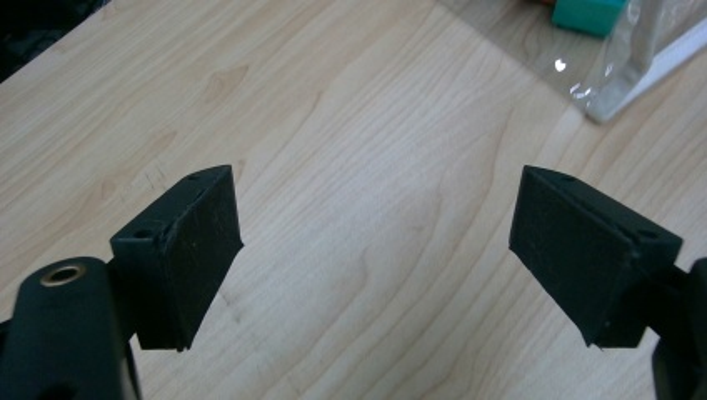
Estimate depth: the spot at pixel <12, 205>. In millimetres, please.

250

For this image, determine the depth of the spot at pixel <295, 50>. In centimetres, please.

24.8

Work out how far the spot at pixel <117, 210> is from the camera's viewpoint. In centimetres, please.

22.8

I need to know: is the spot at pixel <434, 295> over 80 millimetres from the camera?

yep

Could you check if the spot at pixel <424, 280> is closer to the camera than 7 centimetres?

nope

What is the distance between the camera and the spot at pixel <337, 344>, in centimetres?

16.8

